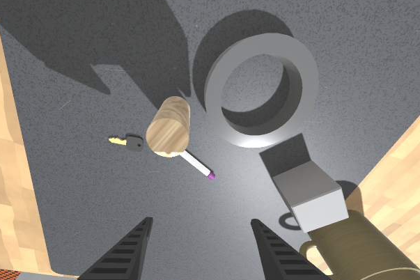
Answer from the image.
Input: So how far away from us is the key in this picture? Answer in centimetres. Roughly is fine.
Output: approximately 21cm
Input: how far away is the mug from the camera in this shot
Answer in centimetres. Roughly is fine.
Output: approximately 22cm
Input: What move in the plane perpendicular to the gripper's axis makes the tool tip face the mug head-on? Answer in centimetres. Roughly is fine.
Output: right 20cm; down 11cm
